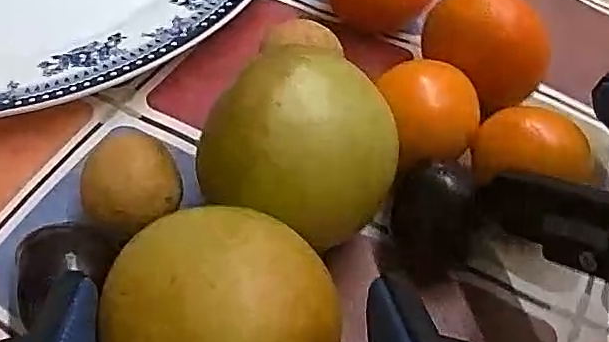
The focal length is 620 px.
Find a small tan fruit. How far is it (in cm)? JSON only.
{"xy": [130, 187], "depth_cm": 14.7}
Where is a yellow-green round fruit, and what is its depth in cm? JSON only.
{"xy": [219, 308], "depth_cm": 10.4}
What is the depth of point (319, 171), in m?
0.13
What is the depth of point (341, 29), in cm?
21.7
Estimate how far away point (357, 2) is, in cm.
20.0
